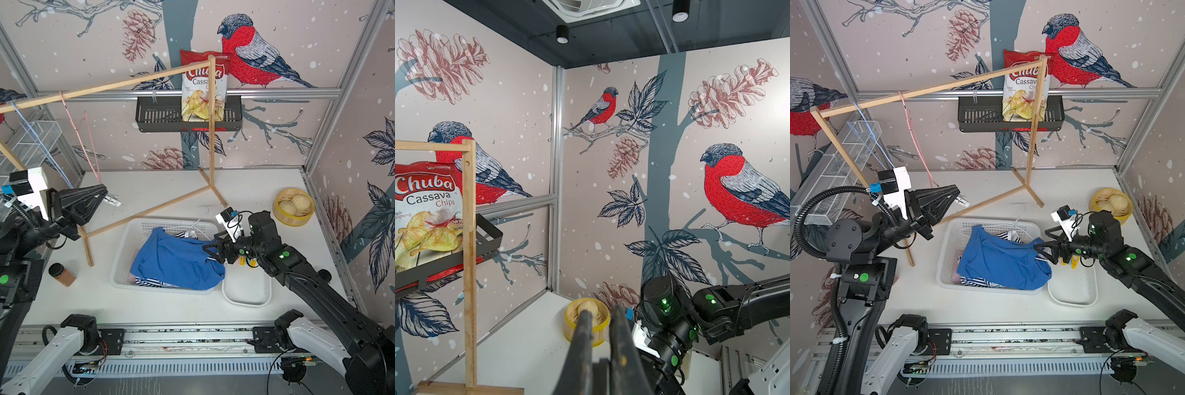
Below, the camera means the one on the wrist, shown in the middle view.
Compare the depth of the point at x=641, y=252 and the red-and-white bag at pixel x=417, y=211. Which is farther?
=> the point at x=641, y=252
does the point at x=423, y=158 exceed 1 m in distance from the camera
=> no
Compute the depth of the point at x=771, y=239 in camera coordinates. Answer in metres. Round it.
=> 0.68 m
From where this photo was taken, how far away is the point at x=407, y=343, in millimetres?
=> 609 mm
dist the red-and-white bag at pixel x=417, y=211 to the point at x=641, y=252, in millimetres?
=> 722 mm
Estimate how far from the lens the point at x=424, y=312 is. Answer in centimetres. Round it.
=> 64 cm
